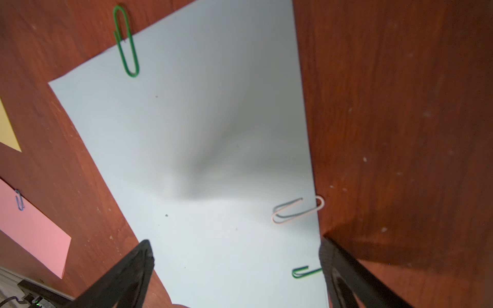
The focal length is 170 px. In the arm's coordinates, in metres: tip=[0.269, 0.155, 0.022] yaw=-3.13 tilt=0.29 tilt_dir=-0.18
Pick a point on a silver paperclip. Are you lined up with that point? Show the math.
Silver paperclip: at (297, 210)
Going straight down, the gripper lands at: (245, 228)
Gap right in the picture ≈ 0.028 m
Gap up in the picture ≈ 0.021 m
Picture right, in the arm's axes = (cos(yaw), sin(yaw)) = (cos(-3.13), sin(-3.13)) = (-1.000, -0.012)
Picture up, in the arm's axes = (-sin(yaw), cos(yaw)) = (0.012, -1.000)
Move = gap right × picture right + gap up × picture up = 0.028 × (-1.000, -0.012) + 0.021 × (0.012, -1.000) = (-0.028, -0.021) m
Target = tip + move = (0.269, 0.155) + (-0.028, -0.021) = (0.241, 0.134) m
Length of the move = √((-0.028)² + (-0.021)²) = 0.035 m
Lined up (within 0.02 m)? 0.035 ≥ 0.02, so no
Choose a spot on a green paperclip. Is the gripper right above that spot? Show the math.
Green paperclip: at (127, 42)
Going straight down, the gripper lands at: (245, 228)
Gap right in the picture ≈ -0.061 m
Gap up in the picture ≈ 0.095 m
Picture right, in the arm's axes = (cos(yaw), sin(yaw)) = (cos(-3.13), sin(-3.13)) = (-1.000, -0.012)
Picture up, in the arm's axes = (-sin(yaw), cos(yaw)) = (0.012, -1.000)
Move = gap right × picture right + gap up × picture up = -0.061 × (-1.000, -0.012) + 0.095 × (0.012, -1.000) = (0.062, -0.094) m
Target = tip + move = (0.269, 0.155) + (0.062, -0.094) = (0.331, 0.061) m
Length of the move = √(0.062² + (-0.094)²) = 0.113 m
Lined up (within 0.02 m)? 0.113 ≥ 0.02, so no
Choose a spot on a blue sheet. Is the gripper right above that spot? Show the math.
Blue sheet: at (213, 159)
Going straight down, the gripper lands at: (245, 228)
Gap right in the picture ≈ -0.019 m
Gap up in the picture ≈ 0.042 m
Picture right, in the arm's axes = (cos(yaw), sin(yaw)) = (cos(-3.13), sin(-3.13)) = (-1.000, -0.012)
Picture up, in the arm's axes = (-sin(yaw), cos(yaw)) = (0.012, -1.000)
Move = gap right × picture right + gap up × picture up = -0.019 × (-1.000, -0.012) + 0.042 × (0.012, -1.000) = (0.020, -0.042) m
Target = tip + move = (0.269, 0.155) + (0.020, -0.042) = (0.289, 0.113) m
Length of the move = √(0.020² + (-0.042)²) = 0.047 m
Lined up (within 0.02 m)? 0.047 ≥ 0.02, so no
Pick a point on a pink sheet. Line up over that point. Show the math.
Pink sheet: at (32, 229)
Going straight down, the gripper lands at: (245, 228)
Gap right in the picture ≈ -0.280 m
Gap up in the picture ≈ -0.093 m
Picture right, in the arm's axes = (cos(yaw), sin(yaw)) = (cos(-3.13), sin(-3.13)) = (-1.000, -0.012)
Picture up, in the arm's axes = (-sin(yaw), cos(yaw)) = (0.012, -1.000)
Move = gap right × picture right + gap up × picture up = -0.280 × (-1.000, -0.012) + (-0.093) × (0.012, -1.000) = (0.279, 0.096) m
Target = tip + move = (0.269, 0.155) + (0.279, 0.096) = (0.548, 0.251) m
Length of the move = √(0.279² + 0.096²) = 0.295 m
Lined up already (within 0.02 m)? 0.295 ≥ 0.02, so no
